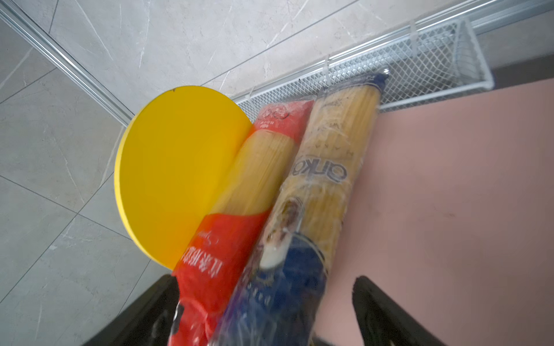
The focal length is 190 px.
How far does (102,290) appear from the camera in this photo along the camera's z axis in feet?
1.844

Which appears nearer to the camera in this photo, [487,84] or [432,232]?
[432,232]

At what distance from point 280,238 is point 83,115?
2.288 ft

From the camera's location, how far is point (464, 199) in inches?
4.96

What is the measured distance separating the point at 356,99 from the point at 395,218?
113mm

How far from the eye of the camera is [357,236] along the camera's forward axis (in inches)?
5.79

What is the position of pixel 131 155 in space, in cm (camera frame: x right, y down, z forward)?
(-11.3, -1.4, 16.4)

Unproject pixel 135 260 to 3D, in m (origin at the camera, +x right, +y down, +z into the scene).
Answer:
(-0.423, 0.267, 0.633)

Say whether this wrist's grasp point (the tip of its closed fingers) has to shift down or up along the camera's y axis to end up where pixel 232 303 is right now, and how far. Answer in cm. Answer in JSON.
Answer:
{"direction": "down", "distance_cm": 3.3}

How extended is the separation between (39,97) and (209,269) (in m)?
0.671

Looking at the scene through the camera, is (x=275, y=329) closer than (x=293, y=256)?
Yes

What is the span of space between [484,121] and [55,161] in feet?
2.599

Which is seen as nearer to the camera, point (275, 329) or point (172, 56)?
point (275, 329)

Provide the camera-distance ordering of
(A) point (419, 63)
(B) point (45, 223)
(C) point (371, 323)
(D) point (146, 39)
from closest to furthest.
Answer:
(C) point (371, 323) → (A) point (419, 63) → (D) point (146, 39) → (B) point (45, 223)

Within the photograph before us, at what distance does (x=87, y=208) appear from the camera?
546mm

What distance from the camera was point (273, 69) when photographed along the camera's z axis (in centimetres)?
35.4

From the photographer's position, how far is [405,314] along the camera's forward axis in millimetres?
67

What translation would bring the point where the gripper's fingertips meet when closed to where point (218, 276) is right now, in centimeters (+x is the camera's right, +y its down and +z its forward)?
(-3.4, 2.3, 5.2)

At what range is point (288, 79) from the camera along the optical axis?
0.334 m

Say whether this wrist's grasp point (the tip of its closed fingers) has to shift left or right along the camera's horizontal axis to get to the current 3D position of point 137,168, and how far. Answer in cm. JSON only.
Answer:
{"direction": "left", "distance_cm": 10.9}

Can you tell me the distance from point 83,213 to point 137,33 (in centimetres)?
46.9

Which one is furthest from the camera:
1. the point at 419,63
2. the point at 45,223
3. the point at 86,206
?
the point at 86,206

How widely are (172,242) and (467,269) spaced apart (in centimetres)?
21.6

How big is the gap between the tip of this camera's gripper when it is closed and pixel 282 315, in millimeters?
34

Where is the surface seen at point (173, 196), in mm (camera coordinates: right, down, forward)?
(-89, 21, 188)

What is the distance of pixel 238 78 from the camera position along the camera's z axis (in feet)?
1.287

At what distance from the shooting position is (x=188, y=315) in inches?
5.34
